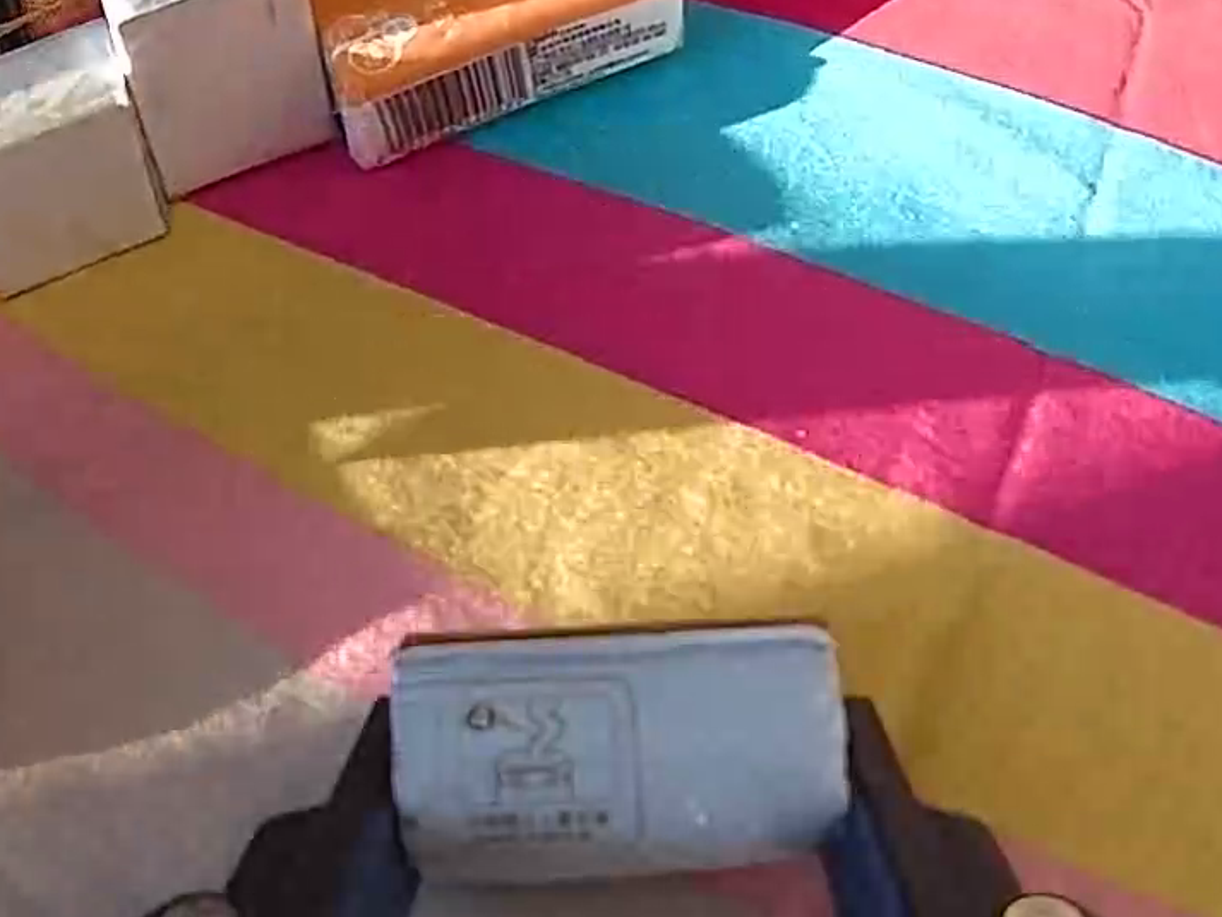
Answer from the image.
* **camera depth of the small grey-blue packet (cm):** 10.0
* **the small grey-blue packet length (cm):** 4.5
